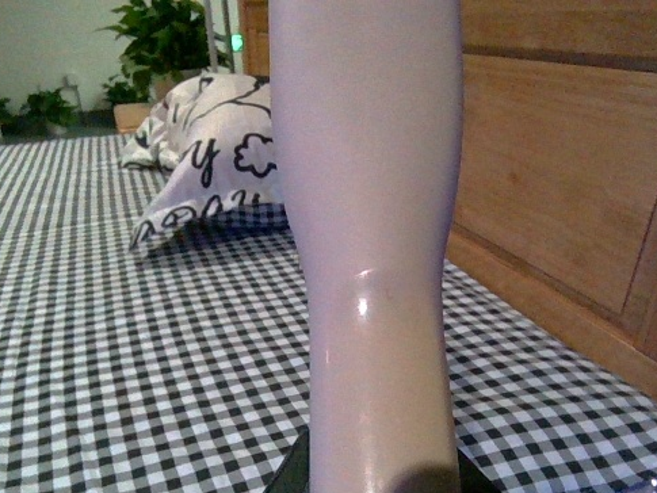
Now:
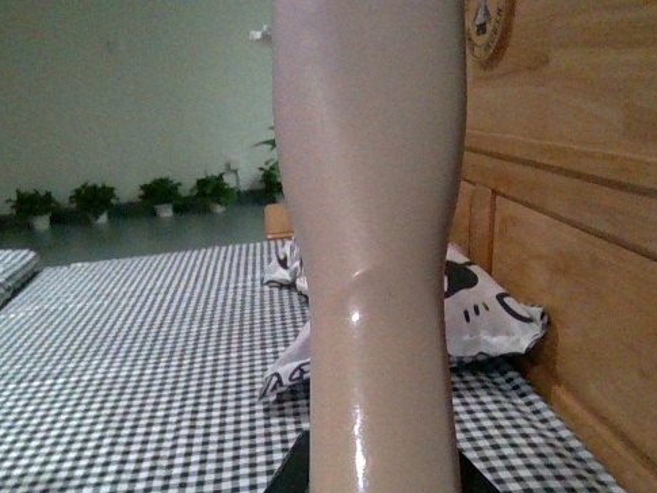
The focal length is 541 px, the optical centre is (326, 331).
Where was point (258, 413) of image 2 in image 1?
[129, 267]
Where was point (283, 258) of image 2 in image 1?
[142, 136]
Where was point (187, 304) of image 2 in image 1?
[32, 186]
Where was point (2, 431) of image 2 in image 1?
out of view
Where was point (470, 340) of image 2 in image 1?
hidden
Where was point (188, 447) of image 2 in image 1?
[51, 300]
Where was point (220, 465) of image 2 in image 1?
[90, 310]
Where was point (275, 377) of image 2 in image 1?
[146, 225]
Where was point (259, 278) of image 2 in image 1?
[116, 163]
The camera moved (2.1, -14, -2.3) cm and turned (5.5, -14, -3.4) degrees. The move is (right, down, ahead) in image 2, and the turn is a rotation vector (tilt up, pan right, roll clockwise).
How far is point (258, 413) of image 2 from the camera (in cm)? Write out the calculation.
Same point in image 1: (129, 267)
Lens distortion: small
Without the rotation = (129, 267) rotated by (-5.5, 14, 3.4) degrees = (272, 314)
Disparity in y = 314 − 413 = -99 px
Pixels from centre = 314 − 331 = -17 px
Depth = (focal length × move down − pixels from centre × move ahead) / disparity = (541 × (-14) − (-17) × (-2.3)) / (-99) = (-7574 − 39.1) / (-99) = -7613.1 / (-99) = 76.9 cm
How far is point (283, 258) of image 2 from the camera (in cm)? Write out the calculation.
Same point in image 1: (142, 136)
Lens distortion: small
Without the rotation = (142, 136) rotated by (-5.5, 14, 3.4) degrees = (293, 195)
Disparity in y = 195 − 258 = -63 px
Pixels from centre = 195 − 331 = -136 px
Depth = (focal length × move down − pixels from centre × move ahead) / disparity = (541 × (-14) − (-136) × (-2.3)) / (-63) = (-7574 − 312.8) / (-63) = -7886.8 / (-63) = 125.2 cm
